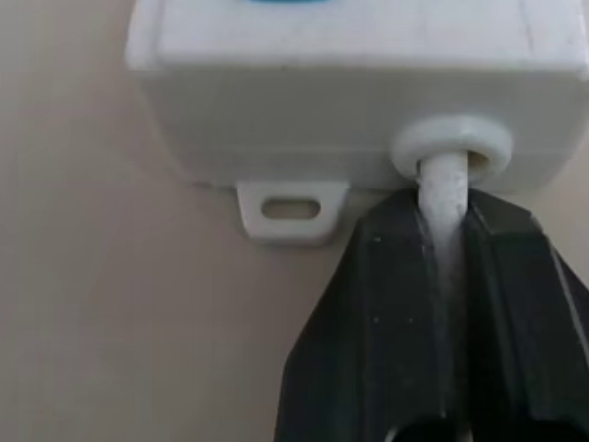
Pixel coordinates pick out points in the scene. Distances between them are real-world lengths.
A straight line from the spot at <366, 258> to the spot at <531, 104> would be 3 cm long.
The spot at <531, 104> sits 8 cm from the camera.
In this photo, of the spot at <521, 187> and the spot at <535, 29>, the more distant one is the spot at <521, 187>.
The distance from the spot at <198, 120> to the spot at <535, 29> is 4 cm.
